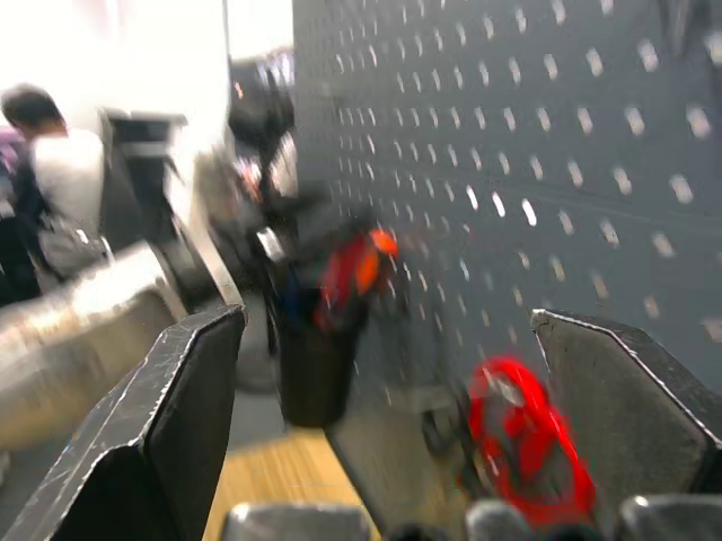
Operator: Which of these two is further from the camera: the surface at (x=696, y=438), the surface at (x=461, y=267)?
Robot: The surface at (x=461, y=267) is the more distant one.
Operator: i need the depth for the surface at (x=349, y=116)
Robot: Estimated at 16.9 in.
Operator: how far away is the surface at (x=433, y=111) from the camera in this shot
Robot: It's 11.9 in away.
Operator: Is the surface at (x=368, y=42) nearer the camera than the surface at (x=438, y=178), or is it the reverse?
Robot: I'd say the surface at (x=438, y=178).
Operator: More than 20 in between the camera and the surface at (x=581, y=221)?
Robot: no
Operator: How far are the surface at (x=581, y=221) and the surface at (x=438, y=178) from each other?
Robot: Looks like 4.6 in.
